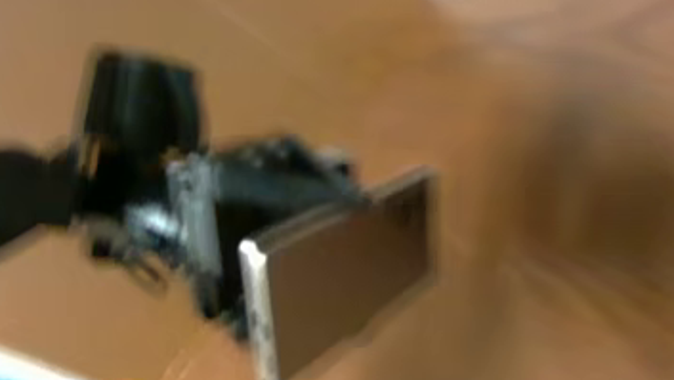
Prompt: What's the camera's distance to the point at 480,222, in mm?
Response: 553 mm from the camera.

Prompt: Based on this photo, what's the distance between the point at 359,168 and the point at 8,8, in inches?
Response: Looks like 19.4 in.

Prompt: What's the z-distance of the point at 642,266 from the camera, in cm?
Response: It's 38.8 cm away.

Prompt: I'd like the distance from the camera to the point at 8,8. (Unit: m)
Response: 0.846 m.

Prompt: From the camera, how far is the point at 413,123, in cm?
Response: Looks like 76.3 cm.

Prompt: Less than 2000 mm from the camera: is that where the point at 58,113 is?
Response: yes

